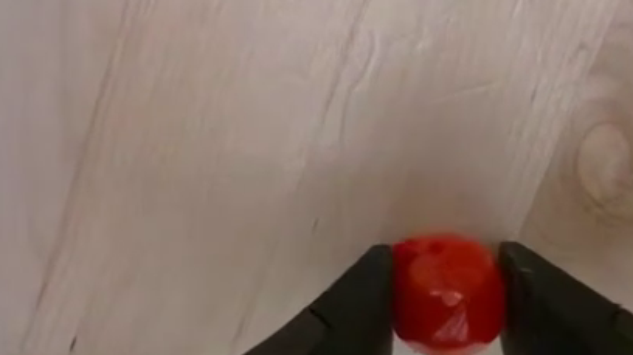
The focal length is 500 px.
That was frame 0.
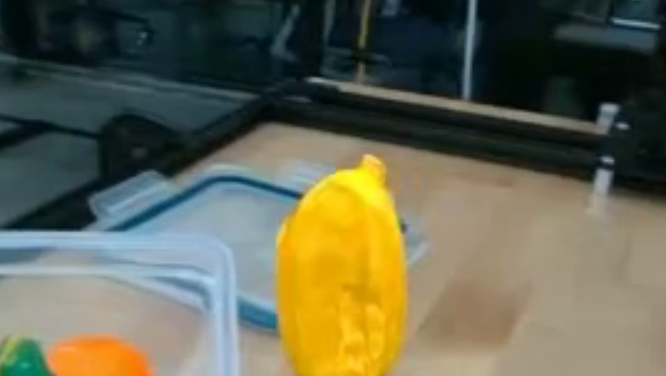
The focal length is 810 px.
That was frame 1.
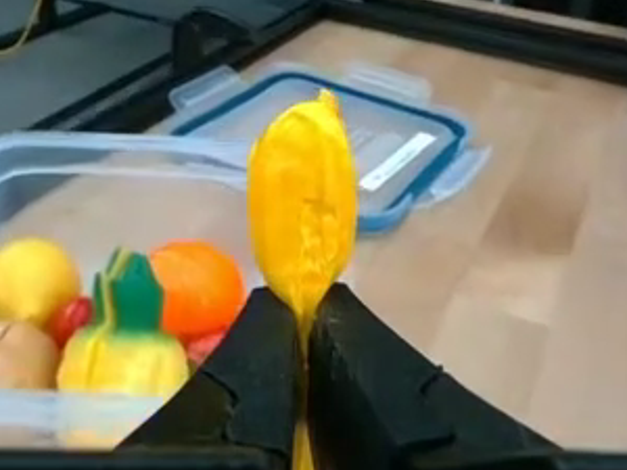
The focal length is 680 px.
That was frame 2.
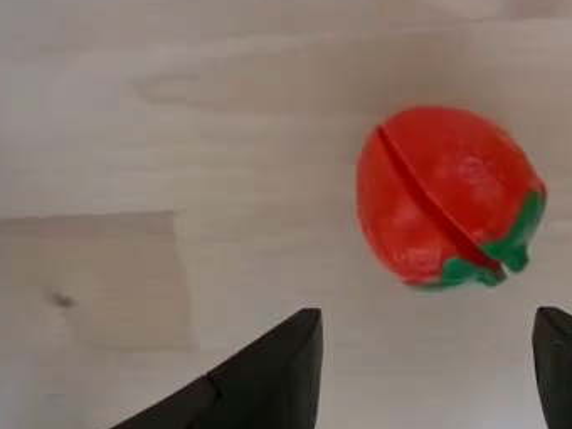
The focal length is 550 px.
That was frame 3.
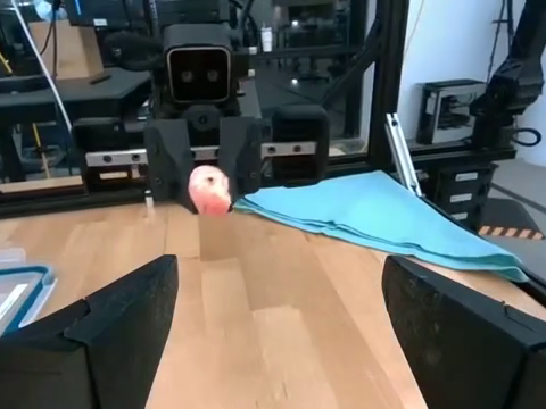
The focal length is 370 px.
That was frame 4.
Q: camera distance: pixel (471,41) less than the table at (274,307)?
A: No
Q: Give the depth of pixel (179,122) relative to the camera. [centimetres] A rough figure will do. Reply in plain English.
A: I'd estimate 25 cm.
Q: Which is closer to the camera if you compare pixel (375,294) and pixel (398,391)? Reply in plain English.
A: Pixel (398,391) is nearer the lens.
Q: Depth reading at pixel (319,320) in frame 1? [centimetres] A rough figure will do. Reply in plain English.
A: Around 9 cm.
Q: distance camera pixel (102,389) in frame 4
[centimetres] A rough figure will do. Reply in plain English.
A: Pixel (102,389) in frame 4 sits about 6 cm away.
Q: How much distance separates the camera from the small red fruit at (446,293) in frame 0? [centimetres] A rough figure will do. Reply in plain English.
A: Its depth is about 8 cm.
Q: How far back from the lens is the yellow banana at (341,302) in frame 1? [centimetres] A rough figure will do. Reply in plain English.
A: 9 cm from the camera.
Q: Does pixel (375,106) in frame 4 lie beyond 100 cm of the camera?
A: No
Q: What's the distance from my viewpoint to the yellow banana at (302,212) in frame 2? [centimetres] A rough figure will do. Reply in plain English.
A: Somewhere near 10 cm.
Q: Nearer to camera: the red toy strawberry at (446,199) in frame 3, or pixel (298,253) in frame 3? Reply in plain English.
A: That would be the red toy strawberry at (446,199) in frame 3.
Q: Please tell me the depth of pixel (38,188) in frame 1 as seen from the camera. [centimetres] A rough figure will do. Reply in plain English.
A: 270 cm from the camera.
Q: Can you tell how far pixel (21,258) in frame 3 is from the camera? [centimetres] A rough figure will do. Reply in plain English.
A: I'd estimate 18 cm.
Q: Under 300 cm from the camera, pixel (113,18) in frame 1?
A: No
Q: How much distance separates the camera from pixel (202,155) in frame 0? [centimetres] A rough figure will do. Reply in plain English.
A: Roughly 10 cm from the viewpoint.
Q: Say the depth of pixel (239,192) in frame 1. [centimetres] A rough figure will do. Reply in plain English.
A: Its depth is about 60 cm.
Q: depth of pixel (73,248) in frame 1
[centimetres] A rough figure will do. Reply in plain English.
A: 37 cm from the camera.
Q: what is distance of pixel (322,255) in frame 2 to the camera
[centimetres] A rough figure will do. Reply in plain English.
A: That's 10 cm.
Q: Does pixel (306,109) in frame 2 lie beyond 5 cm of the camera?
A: Yes
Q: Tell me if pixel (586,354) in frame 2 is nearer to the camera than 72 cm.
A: Yes
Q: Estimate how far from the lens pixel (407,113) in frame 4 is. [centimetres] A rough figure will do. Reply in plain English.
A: Estimated at 336 cm.
